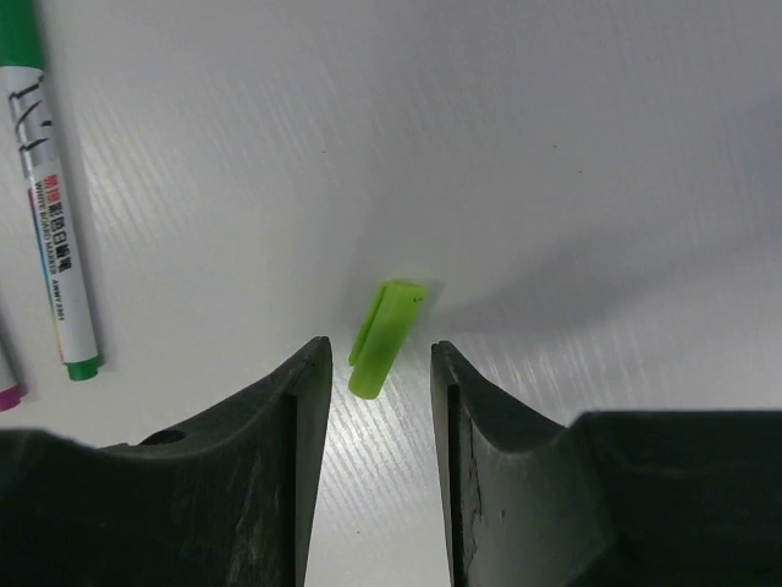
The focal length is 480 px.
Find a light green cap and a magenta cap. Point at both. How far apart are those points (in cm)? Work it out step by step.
Light green cap: pixel (389, 321), depth: about 15.2 cm
Magenta cap: pixel (12, 396), depth: about 16.9 cm
Gap in the image plane: about 13.8 cm
Depth gap = 16.9 - 15.2 = 1.7 cm
Total distance = sqrt(gap in the image plane^2 + depth gap^2) = sqrt(13.8^2 + 1.7^2) = 13.9 cm
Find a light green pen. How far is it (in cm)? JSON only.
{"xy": [22, 73], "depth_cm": 14.0}
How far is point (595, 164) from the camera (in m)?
0.144
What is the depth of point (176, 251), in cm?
15.7
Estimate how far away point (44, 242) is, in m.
0.152
